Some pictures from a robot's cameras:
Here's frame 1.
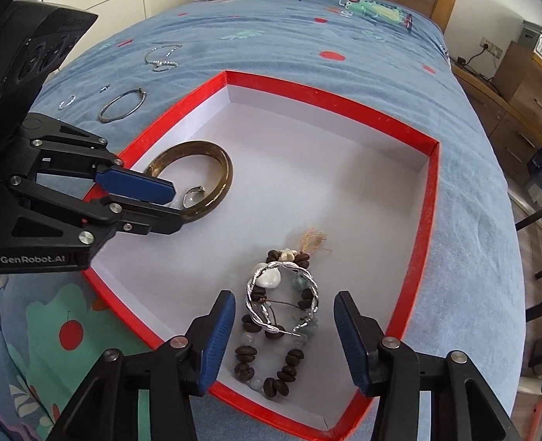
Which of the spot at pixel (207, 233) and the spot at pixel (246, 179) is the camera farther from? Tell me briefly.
The spot at pixel (246, 179), I'd say.
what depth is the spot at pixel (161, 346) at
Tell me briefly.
69 millimetres, roughly.
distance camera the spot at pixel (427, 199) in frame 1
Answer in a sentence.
The depth is 124 millimetres.
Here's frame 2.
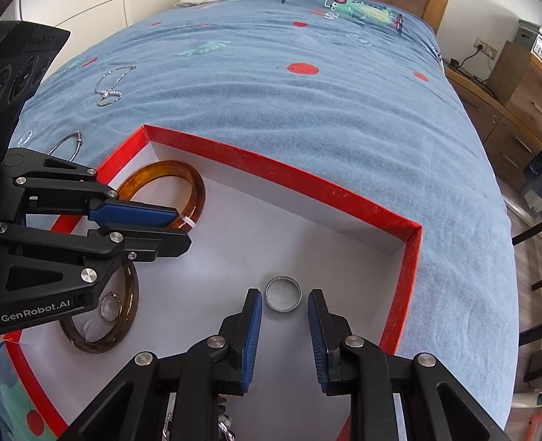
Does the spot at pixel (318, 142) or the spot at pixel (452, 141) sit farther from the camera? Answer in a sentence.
The spot at pixel (452, 141) is more distant.
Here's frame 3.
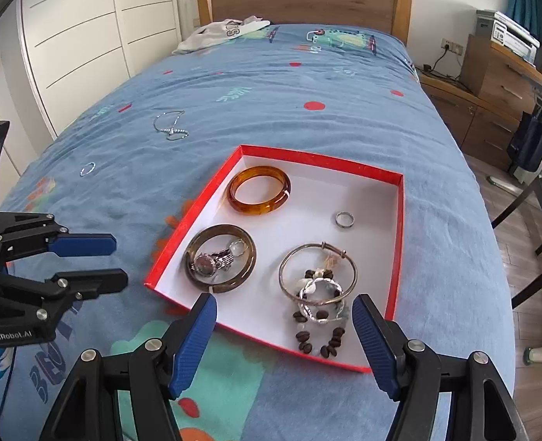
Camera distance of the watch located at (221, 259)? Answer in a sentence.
It's 228 millimetres away.
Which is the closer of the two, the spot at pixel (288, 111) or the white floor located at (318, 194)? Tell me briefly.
The white floor located at (318, 194).
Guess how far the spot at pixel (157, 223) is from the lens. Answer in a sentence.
The spot at pixel (157, 223) sits about 264 millimetres away.
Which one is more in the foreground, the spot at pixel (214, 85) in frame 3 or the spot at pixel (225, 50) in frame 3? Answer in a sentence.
That's the spot at pixel (214, 85) in frame 3.
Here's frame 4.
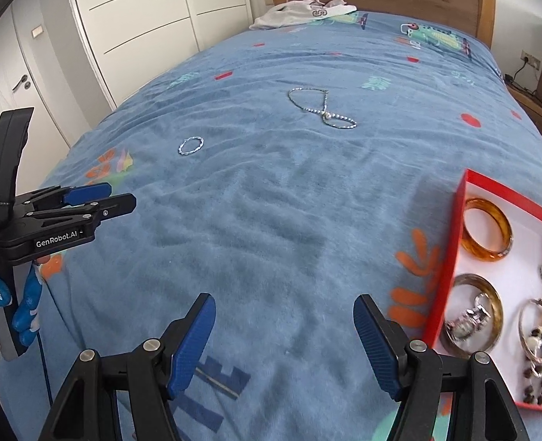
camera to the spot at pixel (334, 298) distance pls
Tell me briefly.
Looks like 167 millimetres.
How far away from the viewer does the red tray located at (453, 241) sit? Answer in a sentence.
I'd estimate 159 millimetres.
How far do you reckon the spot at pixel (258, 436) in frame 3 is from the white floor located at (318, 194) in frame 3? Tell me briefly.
Around 248 millimetres, point to point.
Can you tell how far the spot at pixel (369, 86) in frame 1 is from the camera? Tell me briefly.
Depth: 262 millimetres.
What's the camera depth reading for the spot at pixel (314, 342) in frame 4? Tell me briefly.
Around 154 millimetres.
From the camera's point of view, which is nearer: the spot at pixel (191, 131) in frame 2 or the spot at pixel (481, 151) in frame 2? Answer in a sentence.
It looks like the spot at pixel (191, 131) in frame 2 is nearer.
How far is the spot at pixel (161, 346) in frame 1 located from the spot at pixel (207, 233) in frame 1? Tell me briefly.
Best guess: 88 millimetres.
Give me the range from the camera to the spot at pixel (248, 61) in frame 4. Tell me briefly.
Looks like 556 millimetres.
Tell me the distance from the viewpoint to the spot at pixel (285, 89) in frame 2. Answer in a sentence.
It's about 242 millimetres away.
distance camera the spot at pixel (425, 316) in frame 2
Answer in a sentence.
That's 115 millimetres.
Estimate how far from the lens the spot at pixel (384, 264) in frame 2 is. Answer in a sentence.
That's 126 millimetres.
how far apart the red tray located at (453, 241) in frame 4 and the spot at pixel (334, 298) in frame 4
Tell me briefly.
115 millimetres or so.
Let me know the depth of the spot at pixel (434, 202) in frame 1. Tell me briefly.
About 114 millimetres.
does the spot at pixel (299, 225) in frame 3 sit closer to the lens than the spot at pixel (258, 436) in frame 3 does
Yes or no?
no
